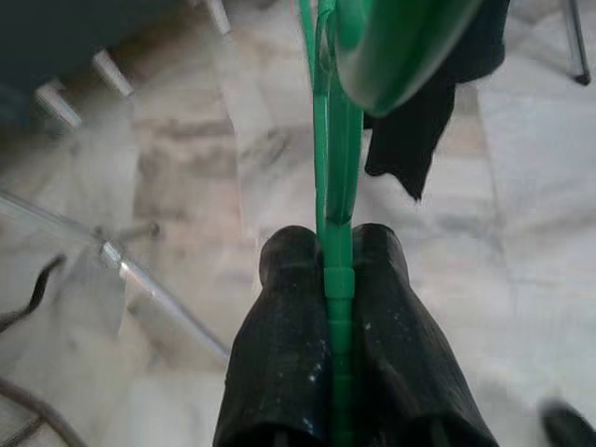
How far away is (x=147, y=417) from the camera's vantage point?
78.2 cm

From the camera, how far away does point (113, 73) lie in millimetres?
1171

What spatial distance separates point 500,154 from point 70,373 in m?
1.13

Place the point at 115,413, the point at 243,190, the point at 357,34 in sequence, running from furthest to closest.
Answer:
the point at 243,190, the point at 115,413, the point at 357,34

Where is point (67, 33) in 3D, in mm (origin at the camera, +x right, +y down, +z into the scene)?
(-580, -482, 931)

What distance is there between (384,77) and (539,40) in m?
1.25

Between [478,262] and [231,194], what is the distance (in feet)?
2.01

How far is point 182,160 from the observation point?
3.541 feet

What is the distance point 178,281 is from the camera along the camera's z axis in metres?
0.90

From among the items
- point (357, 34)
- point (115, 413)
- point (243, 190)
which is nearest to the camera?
point (357, 34)

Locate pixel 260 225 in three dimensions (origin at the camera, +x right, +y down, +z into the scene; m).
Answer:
(-0.095, 0.002, 0.927)

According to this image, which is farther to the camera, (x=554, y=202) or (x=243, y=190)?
(x=243, y=190)

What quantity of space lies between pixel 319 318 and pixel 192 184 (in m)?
1.02

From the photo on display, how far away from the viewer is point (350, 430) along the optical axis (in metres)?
0.07

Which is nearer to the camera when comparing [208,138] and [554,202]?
[554,202]

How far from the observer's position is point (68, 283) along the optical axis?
958mm

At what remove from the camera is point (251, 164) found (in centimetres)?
102.1

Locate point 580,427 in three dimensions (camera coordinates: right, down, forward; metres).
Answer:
(0.464, 0.334, 0.617)

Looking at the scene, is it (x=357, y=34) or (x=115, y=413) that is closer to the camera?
(x=357, y=34)

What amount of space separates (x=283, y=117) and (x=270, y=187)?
0.776 feet

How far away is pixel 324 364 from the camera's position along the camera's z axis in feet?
0.20

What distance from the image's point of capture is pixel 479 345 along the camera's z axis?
0.71 metres

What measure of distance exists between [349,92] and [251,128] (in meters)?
1.05
